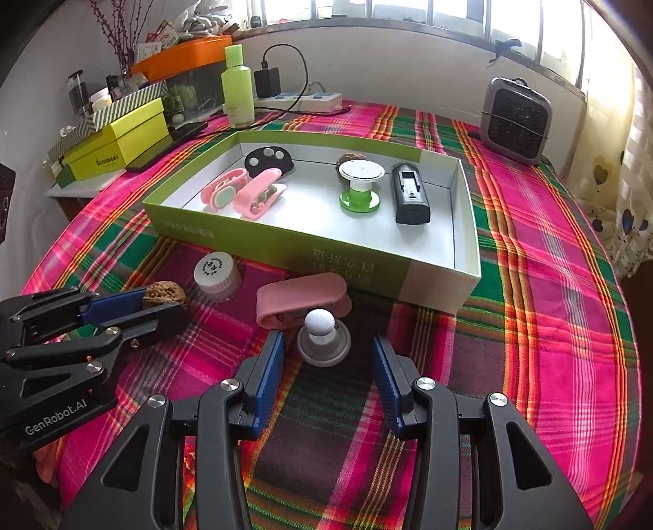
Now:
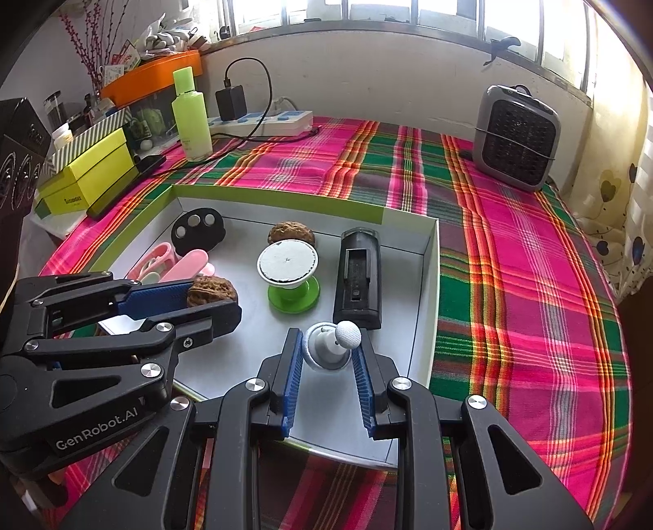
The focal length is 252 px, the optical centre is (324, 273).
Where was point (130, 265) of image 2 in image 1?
[197, 190]
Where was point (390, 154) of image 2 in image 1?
[412, 129]
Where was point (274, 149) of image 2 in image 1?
[314, 119]
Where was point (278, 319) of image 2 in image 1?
[350, 216]
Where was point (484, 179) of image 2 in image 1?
[490, 152]
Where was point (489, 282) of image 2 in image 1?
[499, 209]
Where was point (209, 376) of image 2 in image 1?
hidden
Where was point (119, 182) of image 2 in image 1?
[160, 143]
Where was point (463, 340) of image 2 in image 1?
[488, 239]
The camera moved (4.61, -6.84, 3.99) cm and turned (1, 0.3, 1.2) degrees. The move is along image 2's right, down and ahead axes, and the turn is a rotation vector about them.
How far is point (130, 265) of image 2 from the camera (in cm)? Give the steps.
Match in image 1: (197, 190)
Lens distortion: too large to triangulate
Depth ~ 17.8 cm
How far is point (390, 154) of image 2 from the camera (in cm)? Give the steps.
Match in image 1: (412, 129)
Lens distortion: too large to triangulate
Depth ~ 29.8 cm
